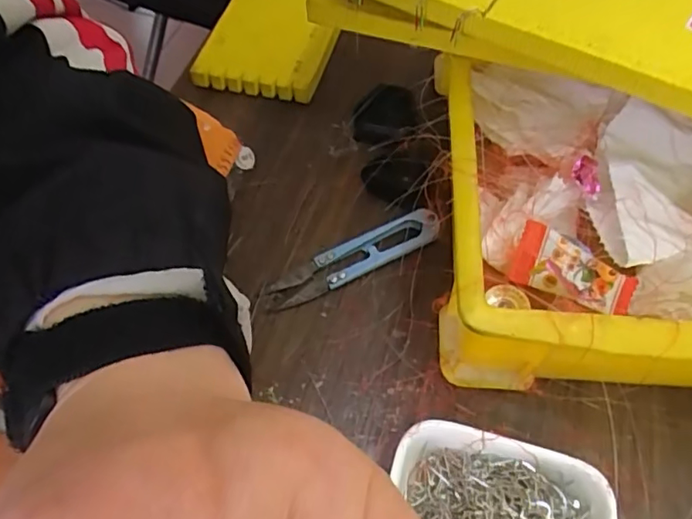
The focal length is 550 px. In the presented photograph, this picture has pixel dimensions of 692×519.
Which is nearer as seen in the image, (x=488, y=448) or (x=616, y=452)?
(x=488, y=448)

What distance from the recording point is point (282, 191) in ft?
1.046

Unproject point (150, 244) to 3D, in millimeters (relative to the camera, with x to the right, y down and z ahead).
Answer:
(-67, -5, 189)

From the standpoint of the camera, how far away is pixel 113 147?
20.9 centimetres

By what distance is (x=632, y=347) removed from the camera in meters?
0.187

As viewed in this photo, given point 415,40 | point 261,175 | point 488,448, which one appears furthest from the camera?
point 261,175

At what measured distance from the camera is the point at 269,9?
0.442 meters

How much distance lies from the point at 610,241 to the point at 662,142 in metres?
0.060

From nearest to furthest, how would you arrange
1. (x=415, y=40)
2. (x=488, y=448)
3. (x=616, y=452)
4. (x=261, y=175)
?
1. (x=488, y=448)
2. (x=616, y=452)
3. (x=415, y=40)
4. (x=261, y=175)

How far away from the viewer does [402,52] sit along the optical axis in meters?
0.338

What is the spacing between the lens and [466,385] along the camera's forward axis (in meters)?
0.249

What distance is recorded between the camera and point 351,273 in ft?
0.929

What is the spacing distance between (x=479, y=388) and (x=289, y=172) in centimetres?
16.5

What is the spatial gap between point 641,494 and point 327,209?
7.96 inches

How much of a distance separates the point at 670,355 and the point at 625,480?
0.078m

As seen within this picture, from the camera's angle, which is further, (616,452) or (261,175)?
(261,175)

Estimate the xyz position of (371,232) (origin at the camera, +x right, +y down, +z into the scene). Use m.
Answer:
(0.014, -0.015, 0.295)

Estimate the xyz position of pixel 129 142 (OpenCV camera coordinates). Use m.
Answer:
(-0.085, -0.046, 0.215)

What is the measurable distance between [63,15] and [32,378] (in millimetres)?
187

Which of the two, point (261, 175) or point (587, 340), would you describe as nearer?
point (587, 340)

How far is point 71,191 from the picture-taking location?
0.631 ft

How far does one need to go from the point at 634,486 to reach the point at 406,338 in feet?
0.380

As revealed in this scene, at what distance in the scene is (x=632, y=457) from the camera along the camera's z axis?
0.238m
